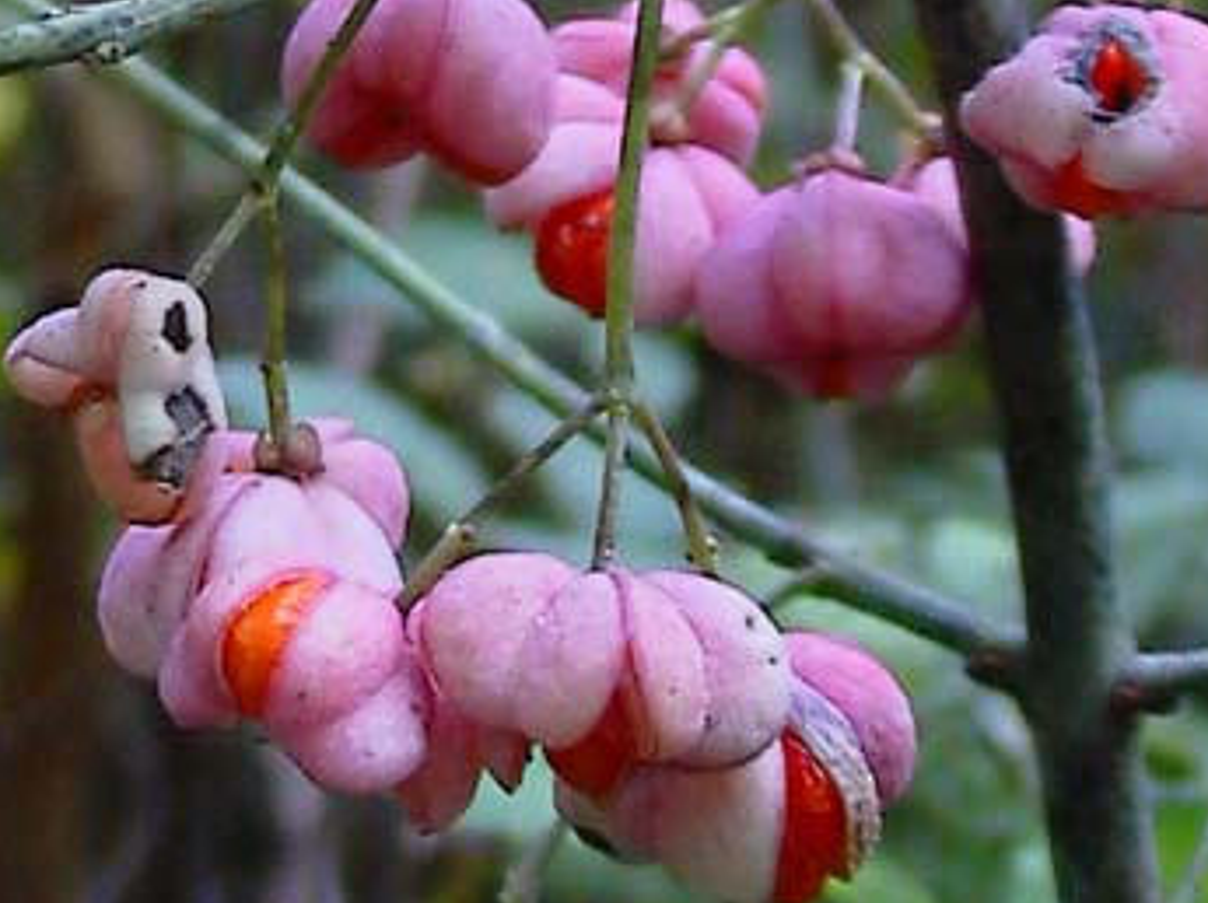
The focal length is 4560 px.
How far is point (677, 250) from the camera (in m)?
0.239
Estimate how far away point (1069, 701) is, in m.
0.232
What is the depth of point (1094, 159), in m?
0.207
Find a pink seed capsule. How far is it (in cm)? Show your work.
Location: (768, 792)
Edge pixels: (625, 855), (912, 726)
Size in pixels = √((912 - 625)² + (855 - 726)²) = 315 px
Physical size ≈ 1.3 cm
Depth = focal length · physical size / size in pixels = 4560 · 1.3 / 315 = 18.8 cm
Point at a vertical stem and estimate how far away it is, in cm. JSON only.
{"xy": [635, 152], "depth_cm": 19.6}
